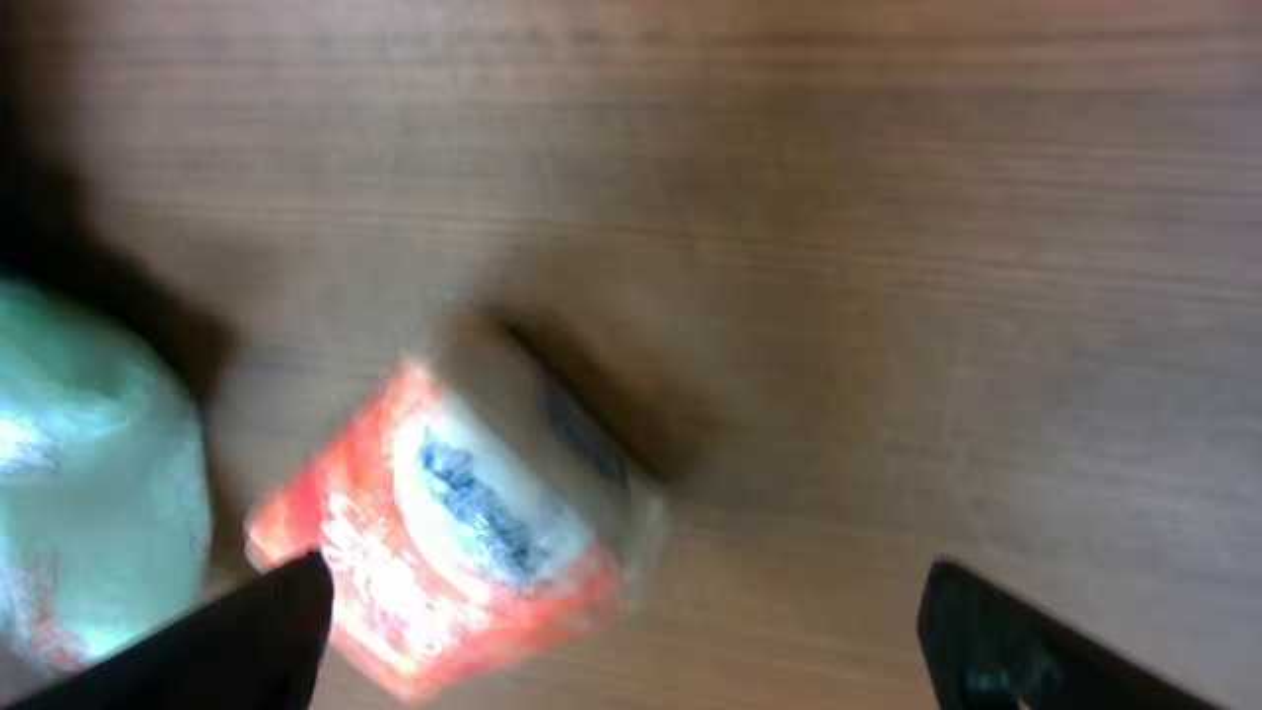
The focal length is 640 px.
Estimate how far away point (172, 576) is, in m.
0.155
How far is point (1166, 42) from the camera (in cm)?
7.7
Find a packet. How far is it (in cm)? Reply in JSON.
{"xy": [476, 505], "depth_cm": 10.5}
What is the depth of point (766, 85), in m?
0.090
